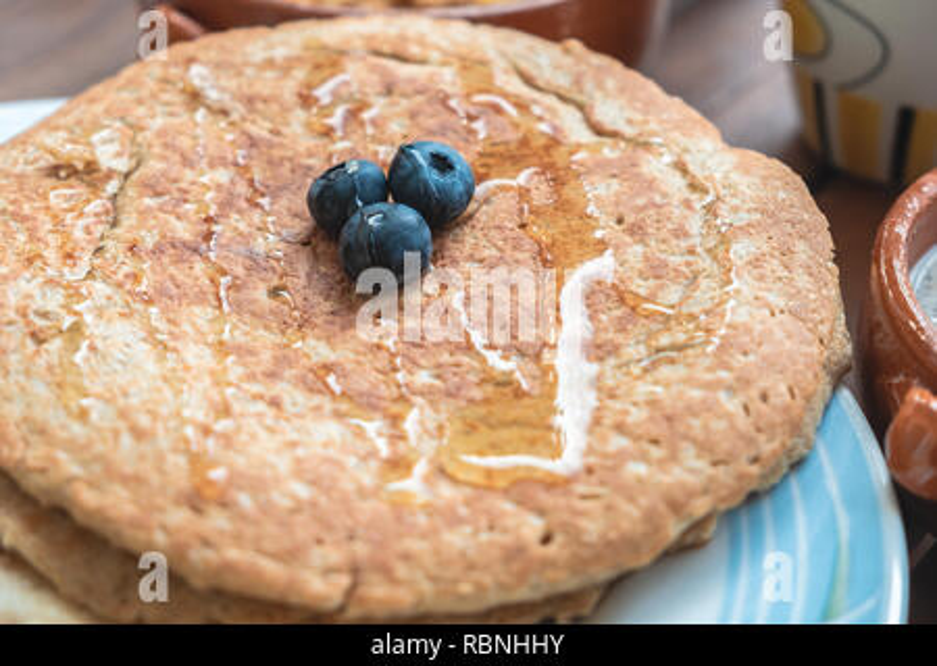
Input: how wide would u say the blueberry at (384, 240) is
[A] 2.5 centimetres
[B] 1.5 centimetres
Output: B
